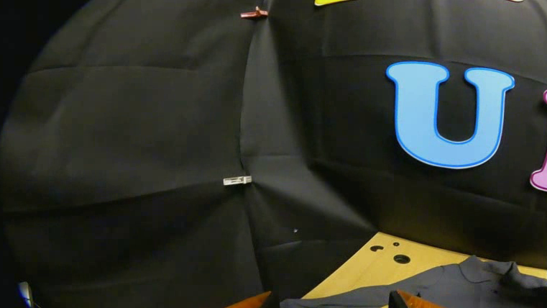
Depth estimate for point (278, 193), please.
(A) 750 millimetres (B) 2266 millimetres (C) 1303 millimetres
(A) 750 millimetres
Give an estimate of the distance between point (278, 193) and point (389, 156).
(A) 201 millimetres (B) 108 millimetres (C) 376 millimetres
(C) 376 millimetres
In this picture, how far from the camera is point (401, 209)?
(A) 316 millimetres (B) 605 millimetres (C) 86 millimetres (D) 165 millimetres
(B) 605 millimetres
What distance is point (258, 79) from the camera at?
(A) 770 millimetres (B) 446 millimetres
(A) 770 millimetres
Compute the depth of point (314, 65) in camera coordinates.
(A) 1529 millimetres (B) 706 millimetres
(B) 706 millimetres
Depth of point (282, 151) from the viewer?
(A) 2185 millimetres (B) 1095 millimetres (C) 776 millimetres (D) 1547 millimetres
(C) 776 millimetres
